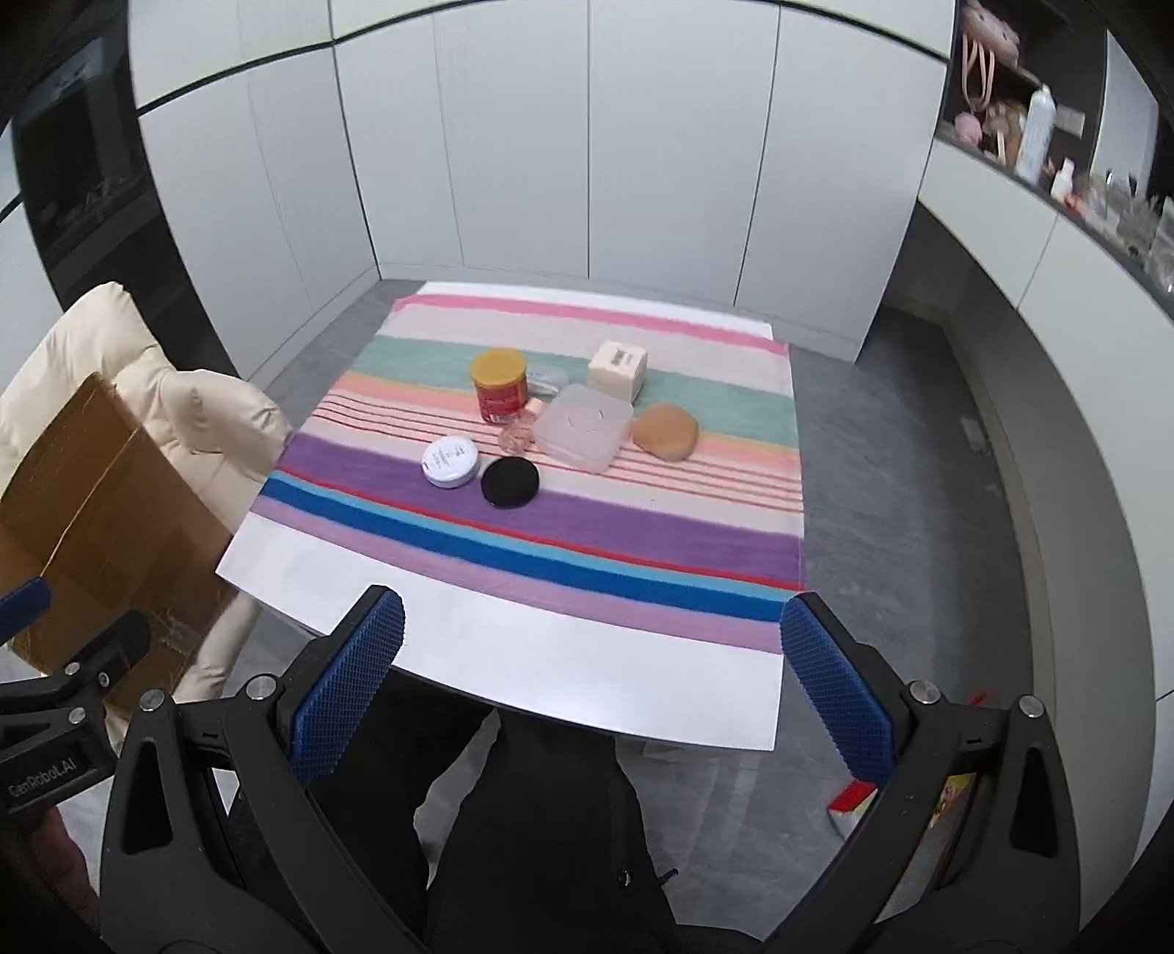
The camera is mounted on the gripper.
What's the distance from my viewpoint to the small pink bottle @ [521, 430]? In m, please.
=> 0.448m.
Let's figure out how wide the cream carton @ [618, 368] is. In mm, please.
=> 57mm.
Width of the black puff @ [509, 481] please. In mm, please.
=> 55mm.
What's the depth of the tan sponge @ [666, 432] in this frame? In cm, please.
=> 44.2cm.
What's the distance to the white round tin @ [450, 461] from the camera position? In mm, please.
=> 413mm.
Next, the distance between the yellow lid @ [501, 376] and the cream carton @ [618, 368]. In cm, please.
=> 11.9cm.
